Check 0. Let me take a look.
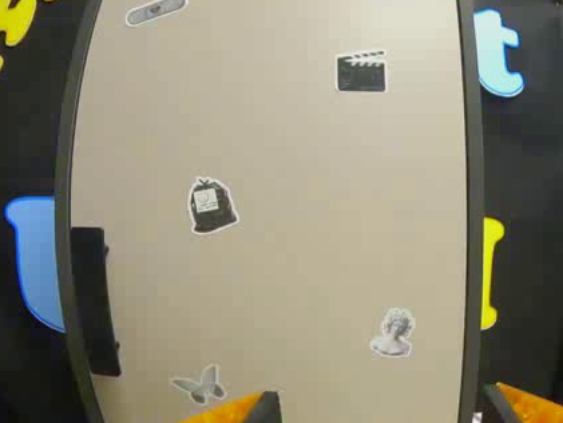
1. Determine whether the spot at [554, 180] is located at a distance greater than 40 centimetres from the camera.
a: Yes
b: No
a
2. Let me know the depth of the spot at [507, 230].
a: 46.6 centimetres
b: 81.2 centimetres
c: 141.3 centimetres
b
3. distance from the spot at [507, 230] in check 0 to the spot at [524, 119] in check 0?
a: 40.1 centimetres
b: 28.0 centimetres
b
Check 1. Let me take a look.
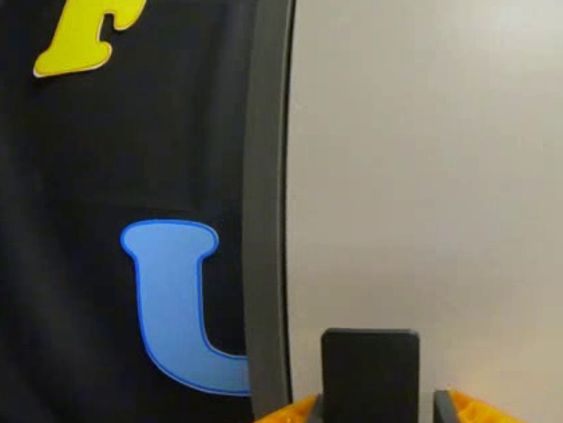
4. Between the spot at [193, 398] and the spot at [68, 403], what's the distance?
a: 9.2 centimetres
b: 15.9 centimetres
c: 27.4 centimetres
c
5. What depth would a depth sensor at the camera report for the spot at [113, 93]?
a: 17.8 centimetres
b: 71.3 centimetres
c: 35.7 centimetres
b
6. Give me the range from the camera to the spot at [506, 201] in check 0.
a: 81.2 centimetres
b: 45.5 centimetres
a
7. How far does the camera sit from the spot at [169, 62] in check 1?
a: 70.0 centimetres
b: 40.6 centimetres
a
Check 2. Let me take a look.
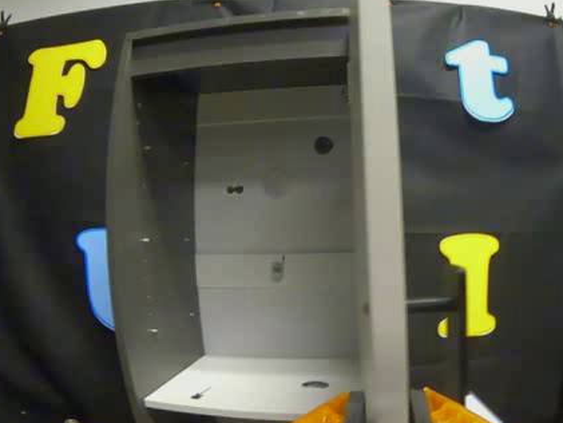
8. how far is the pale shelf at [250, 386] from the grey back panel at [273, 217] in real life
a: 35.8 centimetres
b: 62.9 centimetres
a
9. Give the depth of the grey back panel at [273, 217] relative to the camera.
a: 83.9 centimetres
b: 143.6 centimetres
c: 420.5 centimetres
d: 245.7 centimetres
a
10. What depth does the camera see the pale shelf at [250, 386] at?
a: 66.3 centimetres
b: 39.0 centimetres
a
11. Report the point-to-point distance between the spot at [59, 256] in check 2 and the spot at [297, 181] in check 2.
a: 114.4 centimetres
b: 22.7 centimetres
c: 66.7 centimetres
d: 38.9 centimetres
c
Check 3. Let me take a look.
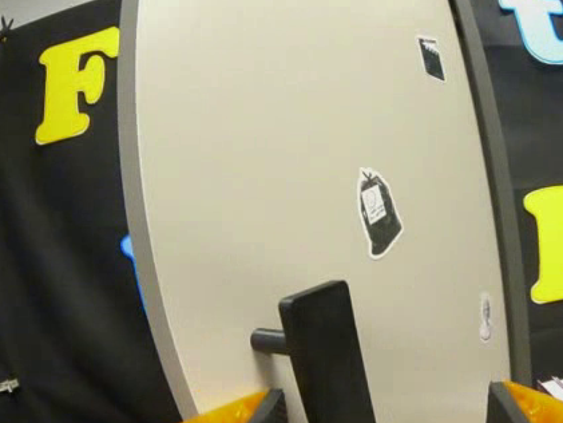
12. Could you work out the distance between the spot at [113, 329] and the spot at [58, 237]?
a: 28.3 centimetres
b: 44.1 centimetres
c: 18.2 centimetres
a
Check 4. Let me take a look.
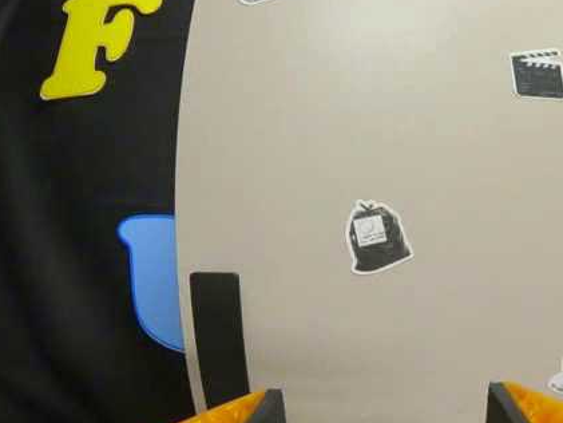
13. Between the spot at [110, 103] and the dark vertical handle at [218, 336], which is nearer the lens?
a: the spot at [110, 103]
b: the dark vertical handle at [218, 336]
b
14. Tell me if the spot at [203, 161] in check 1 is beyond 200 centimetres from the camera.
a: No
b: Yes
a
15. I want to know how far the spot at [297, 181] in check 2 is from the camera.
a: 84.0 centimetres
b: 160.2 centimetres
a
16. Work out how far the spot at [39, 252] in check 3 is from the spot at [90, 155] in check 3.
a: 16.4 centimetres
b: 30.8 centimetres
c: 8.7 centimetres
b
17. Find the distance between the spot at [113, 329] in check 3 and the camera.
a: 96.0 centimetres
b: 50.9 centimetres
a
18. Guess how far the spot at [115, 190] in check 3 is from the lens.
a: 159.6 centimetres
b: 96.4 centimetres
b
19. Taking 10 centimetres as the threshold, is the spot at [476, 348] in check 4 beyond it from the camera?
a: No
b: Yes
b
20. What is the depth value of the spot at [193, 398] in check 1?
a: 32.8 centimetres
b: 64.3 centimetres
b
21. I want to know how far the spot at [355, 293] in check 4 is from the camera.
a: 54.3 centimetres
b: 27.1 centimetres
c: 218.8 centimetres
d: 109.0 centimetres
b
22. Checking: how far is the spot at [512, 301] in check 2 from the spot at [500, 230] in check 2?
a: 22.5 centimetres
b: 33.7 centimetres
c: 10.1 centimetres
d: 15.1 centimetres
a
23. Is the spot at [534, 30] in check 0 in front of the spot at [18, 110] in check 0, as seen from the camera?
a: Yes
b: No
b
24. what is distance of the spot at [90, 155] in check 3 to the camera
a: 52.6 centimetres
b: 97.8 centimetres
b
